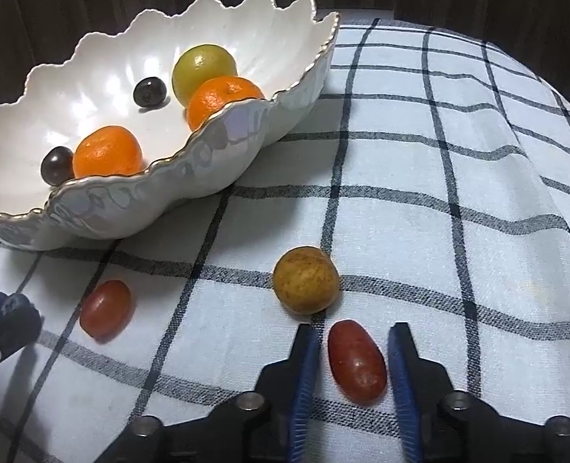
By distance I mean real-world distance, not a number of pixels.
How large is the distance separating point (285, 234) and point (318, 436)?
93mm

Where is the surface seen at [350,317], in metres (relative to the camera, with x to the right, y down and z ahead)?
(0.025, 0.034, 0.133)

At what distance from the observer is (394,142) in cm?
19.9

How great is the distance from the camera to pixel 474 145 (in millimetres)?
186

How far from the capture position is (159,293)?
6.19 inches

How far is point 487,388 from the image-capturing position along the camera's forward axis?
0.101 m

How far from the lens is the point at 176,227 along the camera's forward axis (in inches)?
7.24

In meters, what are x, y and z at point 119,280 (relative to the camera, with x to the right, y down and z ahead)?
(-0.079, 0.022, 0.153)

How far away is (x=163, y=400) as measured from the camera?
12.2cm

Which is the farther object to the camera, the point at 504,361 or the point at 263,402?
the point at 504,361

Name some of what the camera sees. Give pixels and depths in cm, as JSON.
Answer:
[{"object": "white scalloped bowl", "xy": [127, 211], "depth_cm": 13.3}, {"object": "red grape tomato", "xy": [356, 361], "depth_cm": 10.8}, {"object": "tan round fruit", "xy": [304, 281], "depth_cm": 12.5}]

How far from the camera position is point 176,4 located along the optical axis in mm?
630

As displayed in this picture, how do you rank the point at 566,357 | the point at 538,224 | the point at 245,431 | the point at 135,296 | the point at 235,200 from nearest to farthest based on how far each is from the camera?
the point at 245,431 → the point at 566,357 → the point at 538,224 → the point at 135,296 → the point at 235,200

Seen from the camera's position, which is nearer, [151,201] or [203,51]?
[151,201]

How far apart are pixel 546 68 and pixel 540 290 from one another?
70.8cm

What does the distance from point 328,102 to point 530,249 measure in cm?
17.3

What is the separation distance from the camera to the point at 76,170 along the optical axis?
184 millimetres

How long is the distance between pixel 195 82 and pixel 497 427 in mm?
236
